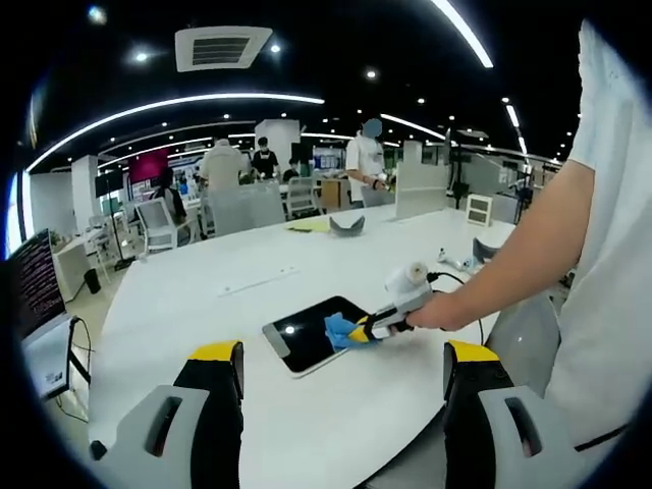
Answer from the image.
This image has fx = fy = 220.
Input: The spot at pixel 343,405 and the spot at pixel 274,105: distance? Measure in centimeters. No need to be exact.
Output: About 588 centimeters apart.
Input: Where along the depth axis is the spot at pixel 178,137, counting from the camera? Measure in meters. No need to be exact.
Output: Roughly 4.45 meters from the viewpoint.
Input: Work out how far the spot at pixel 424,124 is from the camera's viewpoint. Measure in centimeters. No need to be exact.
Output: I'd say 497 centimeters.
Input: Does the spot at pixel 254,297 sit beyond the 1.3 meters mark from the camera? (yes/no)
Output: no
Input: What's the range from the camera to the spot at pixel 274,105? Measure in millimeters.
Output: Close to 4370 millimeters.
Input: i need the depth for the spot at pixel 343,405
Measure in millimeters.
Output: It's 281 millimeters away.
